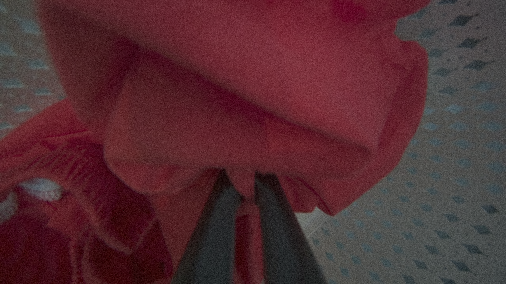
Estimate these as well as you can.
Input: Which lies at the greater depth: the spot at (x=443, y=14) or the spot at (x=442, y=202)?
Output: the spot at (x=442, y=202)
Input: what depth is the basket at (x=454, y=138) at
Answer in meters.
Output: 0.116 m
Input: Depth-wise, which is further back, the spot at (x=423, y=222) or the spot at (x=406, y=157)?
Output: the spot at (x=406, y=157)
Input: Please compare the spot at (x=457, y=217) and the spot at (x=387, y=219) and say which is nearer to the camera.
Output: the spot at (x=457, y=217)
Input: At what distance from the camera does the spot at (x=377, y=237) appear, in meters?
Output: 0.139 m
